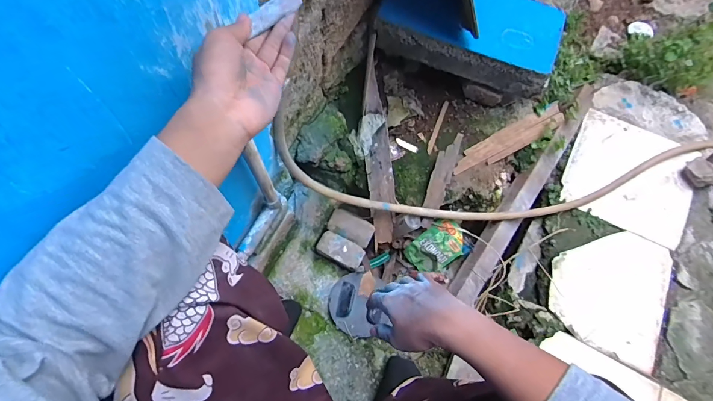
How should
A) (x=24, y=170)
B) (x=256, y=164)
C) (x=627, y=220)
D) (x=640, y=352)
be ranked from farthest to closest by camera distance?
1. (x=627, y=220)
2. (x=640, y=352)
3. (x=256, y=164)
4. (x=24, y=170)

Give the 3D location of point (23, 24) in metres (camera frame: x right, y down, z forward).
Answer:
(-0.180, -0.095, 0.196)

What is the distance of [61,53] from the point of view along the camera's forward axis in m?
0.222

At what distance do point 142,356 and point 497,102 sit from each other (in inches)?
33.13

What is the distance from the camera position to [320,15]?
594 millimetres

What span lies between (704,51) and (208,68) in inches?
48.16

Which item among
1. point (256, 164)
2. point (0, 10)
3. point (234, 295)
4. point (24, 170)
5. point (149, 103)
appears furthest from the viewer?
point (256, 164)

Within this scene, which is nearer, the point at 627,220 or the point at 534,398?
the point at 534,398

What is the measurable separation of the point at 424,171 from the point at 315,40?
384 millimetres

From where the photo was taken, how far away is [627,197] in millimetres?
852

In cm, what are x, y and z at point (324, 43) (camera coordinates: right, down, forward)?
(-6.0, -29.2, 67.5)

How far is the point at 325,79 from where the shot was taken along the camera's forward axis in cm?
78.1

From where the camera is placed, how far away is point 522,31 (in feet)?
2.519

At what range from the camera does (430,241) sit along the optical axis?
0.853 metres

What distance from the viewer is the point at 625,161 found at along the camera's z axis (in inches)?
34.93

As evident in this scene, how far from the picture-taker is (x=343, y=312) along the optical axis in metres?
0.764

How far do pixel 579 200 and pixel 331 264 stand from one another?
0.591m

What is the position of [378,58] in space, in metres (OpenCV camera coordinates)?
(0.054, -0.351, 0.895)

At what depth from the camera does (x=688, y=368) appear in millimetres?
725

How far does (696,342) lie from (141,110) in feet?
3.440

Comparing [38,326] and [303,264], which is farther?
[303,264]

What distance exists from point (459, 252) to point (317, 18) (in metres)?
0.571

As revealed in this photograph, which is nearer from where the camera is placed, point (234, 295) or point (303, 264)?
point (234, 295)
